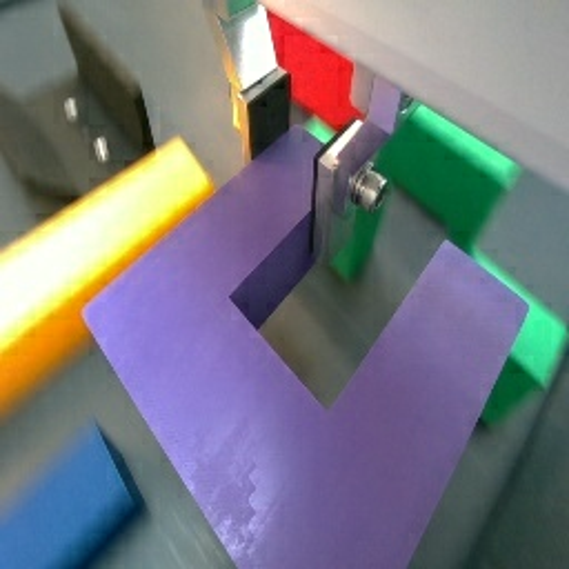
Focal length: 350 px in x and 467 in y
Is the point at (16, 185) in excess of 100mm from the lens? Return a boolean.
True
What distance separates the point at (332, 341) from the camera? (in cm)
20.7cm.
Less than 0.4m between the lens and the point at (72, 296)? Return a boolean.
True
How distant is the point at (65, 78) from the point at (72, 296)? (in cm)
20.5cm.
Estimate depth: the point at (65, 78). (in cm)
30.3cm.
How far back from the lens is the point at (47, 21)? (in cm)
35.5cm.
